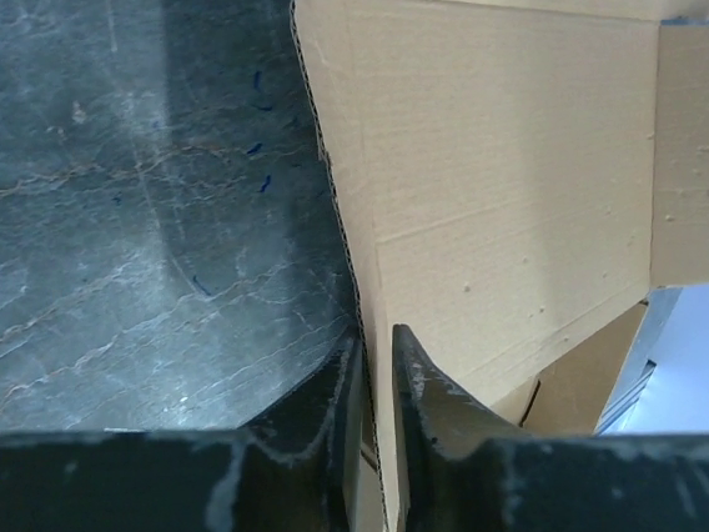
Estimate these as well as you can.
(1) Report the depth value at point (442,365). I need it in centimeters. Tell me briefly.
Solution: Around 21.0 centimetres.
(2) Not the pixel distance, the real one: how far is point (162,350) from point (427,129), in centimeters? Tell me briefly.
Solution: About 12.6 centimetres.
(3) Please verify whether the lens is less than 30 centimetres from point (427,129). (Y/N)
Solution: Y
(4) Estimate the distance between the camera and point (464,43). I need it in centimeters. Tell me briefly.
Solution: Depth: 18.8 centimetres.
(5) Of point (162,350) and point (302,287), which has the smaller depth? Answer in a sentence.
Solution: Point (162,350) is closer to the camera.
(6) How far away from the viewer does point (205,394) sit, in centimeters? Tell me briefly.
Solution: About 19.8 centimetres.
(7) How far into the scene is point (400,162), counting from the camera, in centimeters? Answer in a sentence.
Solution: Its depth is about 18.0 centimetres.
